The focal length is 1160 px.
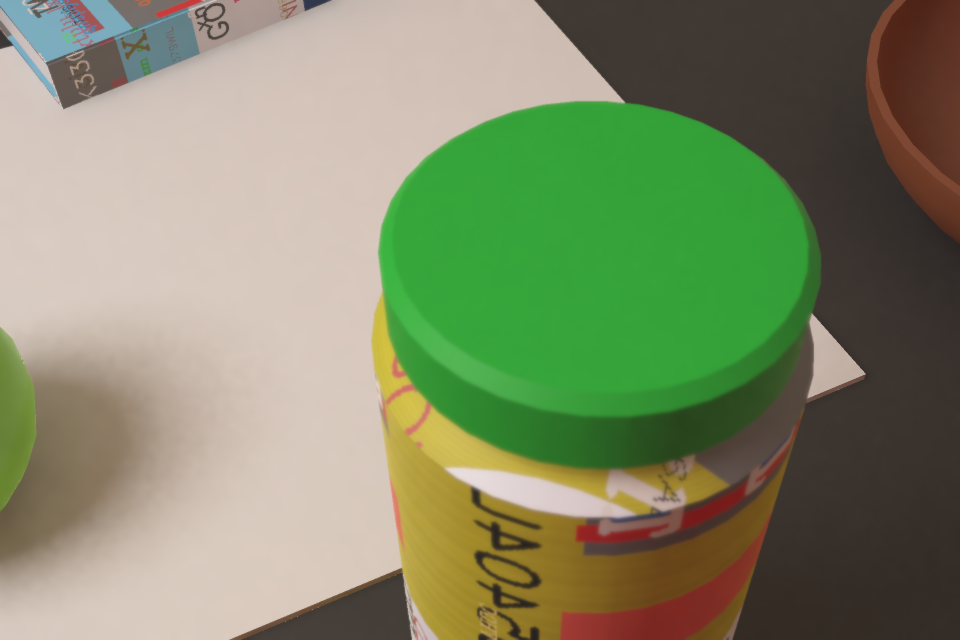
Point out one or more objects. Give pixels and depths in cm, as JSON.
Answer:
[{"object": "jar", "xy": [589, 373], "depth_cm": 13.8}]

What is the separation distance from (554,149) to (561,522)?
5.3 centimetres

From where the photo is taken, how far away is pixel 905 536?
298mm

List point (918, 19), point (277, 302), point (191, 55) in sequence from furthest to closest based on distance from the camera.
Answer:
point (191, 55) → point (918, 19) → point (277, 302)

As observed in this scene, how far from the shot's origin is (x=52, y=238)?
1.225ft

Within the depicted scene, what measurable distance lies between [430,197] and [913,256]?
0.816 ft

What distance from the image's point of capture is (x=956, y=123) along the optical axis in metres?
0.39

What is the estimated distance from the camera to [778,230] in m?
0.15

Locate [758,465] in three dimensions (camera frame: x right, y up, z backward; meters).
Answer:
(0.037, -0.019, -0.153)

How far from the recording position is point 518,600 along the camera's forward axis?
0.17 m

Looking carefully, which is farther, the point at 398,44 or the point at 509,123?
the point at 398,44

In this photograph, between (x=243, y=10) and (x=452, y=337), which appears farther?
(x=243, y=10)

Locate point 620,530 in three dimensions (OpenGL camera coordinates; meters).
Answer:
(0.018, -0.027, -0.151)

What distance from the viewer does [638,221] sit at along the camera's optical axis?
155 mm

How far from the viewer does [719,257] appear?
151 millimetres

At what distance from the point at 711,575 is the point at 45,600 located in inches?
7.37

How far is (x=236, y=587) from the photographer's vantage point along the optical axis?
289mm

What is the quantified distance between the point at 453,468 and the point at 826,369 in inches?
8.09
